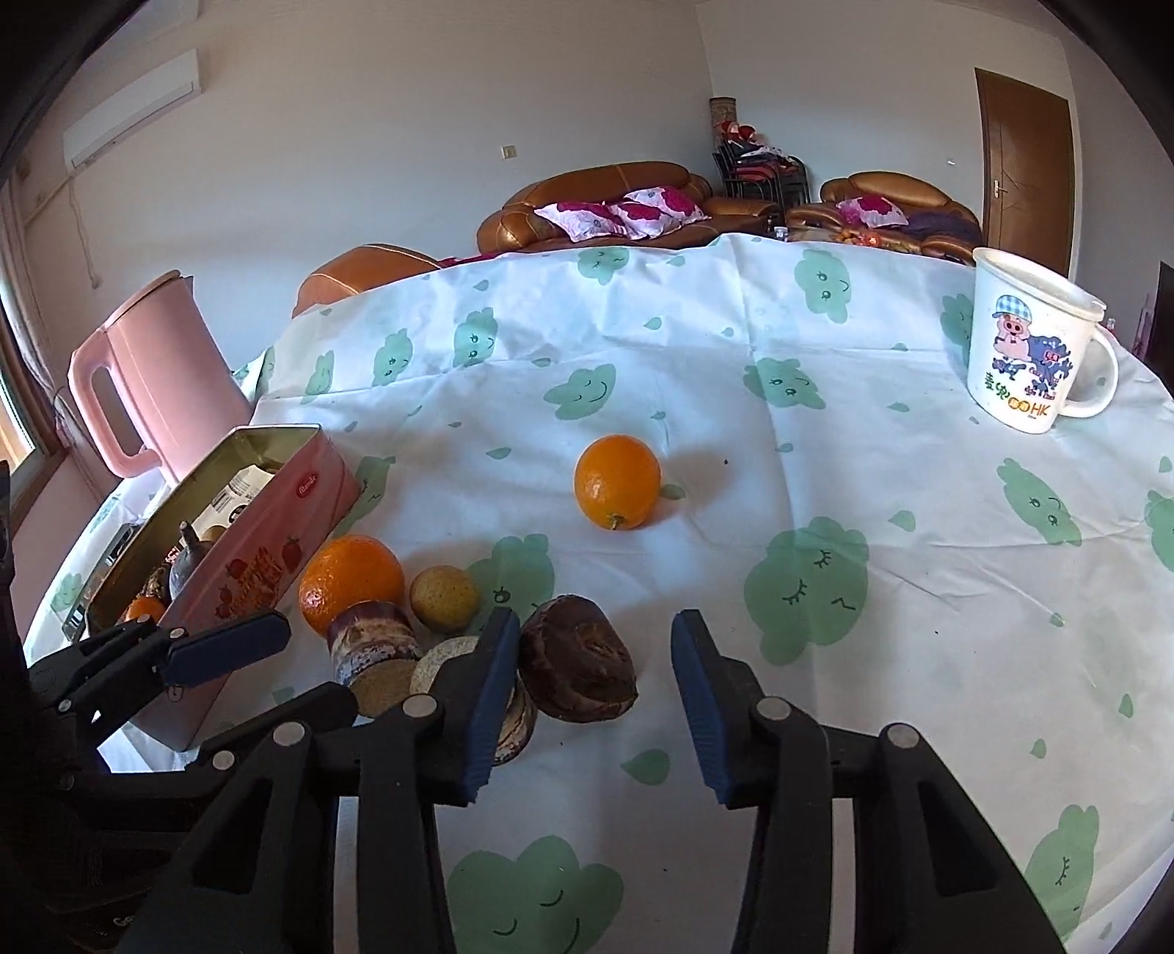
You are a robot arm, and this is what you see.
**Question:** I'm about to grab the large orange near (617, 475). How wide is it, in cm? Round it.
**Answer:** 3 centimeters

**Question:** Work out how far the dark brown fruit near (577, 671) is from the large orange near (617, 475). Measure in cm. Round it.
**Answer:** 8 centimeters

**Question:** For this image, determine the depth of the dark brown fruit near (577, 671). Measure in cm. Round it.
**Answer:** 12 centimeters

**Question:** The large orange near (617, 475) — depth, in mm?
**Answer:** 174 millimeters

